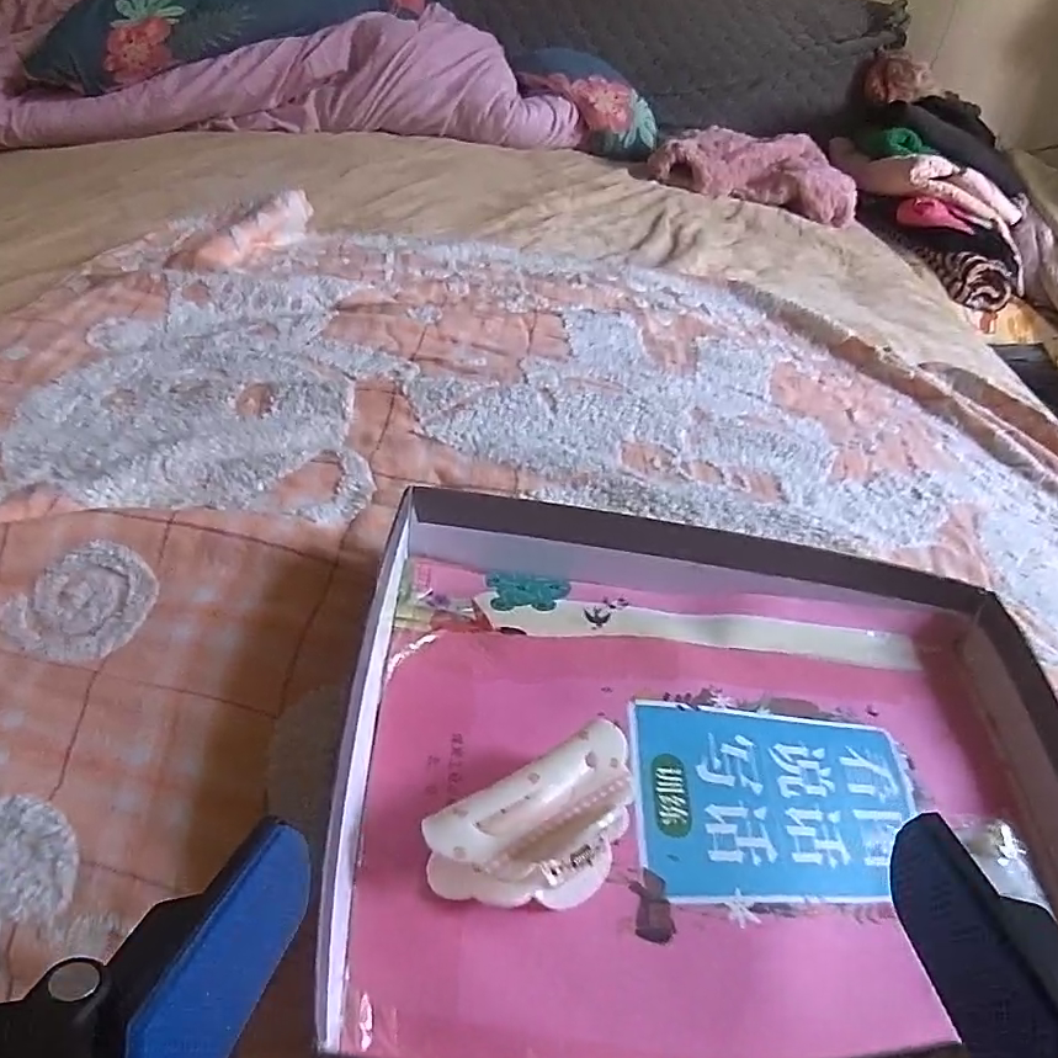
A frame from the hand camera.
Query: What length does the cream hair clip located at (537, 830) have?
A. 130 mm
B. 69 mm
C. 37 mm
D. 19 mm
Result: B
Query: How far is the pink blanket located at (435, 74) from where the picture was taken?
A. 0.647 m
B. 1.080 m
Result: B
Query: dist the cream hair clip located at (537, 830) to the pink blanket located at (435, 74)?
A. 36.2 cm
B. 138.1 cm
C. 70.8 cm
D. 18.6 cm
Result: B
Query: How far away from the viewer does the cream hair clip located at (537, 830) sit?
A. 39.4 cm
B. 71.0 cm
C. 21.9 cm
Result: C
